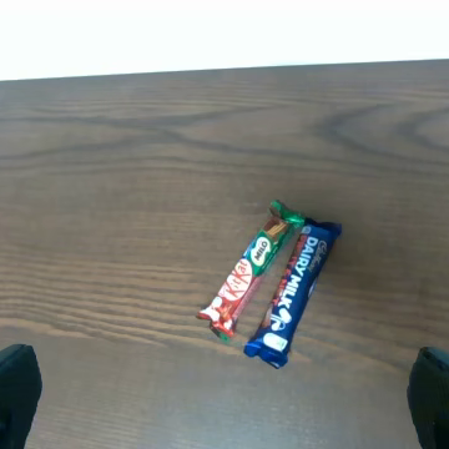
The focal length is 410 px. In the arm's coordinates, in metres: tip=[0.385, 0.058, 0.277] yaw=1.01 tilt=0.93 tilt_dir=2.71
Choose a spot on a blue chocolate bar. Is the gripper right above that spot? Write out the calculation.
Blue chocolate bar: at (268, 344)
Spot straight below the gripper: (276, 410)
Gap right in the image ≈ -0.003 m
Gap up in the image ≈ 0.051 m
Image right, in the arm's axes = (cos(yaw), sin(yaw)) = (cos(1.01), sin(1.01)) = (0.532, 0.847)
Image up, in the arm's axes = (-sin(yaw), cos(yaw)) = (-0.847, 0.532)
Move = gap right × image right + gap up × image up = -0.003 × (0.532, 0.847) + 0.051 × (-0.847, 0.532) = (-0.045, 0.025) m
New position = tip + move = (0.385, 0.058) + (-0.045, 0.025) = (0.340, 0.083) m
Length of the move = √((-0.045)² + 0.025²) = 0.051 m
Lined up (within 0.02 m)? 0.051 ≥ 0.02, so no
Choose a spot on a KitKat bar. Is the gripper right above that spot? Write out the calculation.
KitKat bar: at (221, 312)
Spot straight below the gripper: (276, 410)
Gap right in the image ≈ -0.044 m
Gap up in the image ≈ 0.082 m
Image right, in the arm's axes = (cos(yaw), sin(yaw)) = (cos(1.01), sin(1.01)) = (0.532, 0.847)
Image up, in the arm's axes = (-sin(yaw), cos(yaw)) = (-0.847, 0.532)
Move = gap right × image right + gap up × image up = -0.044 × (0.532, 0.847) + 0.082 × (-0.847, 0.532) = (-0.093, 0.006) m
New position = tip + move = (0.385, 0.058) + (-0.093, 0.006) = (0.292, 0.064) m
Length of the move = √((-0.093)² + 0.006²) = 0.093 m
Lined up (within 0.02 m)? 0.093 ≥ 0.02, so no
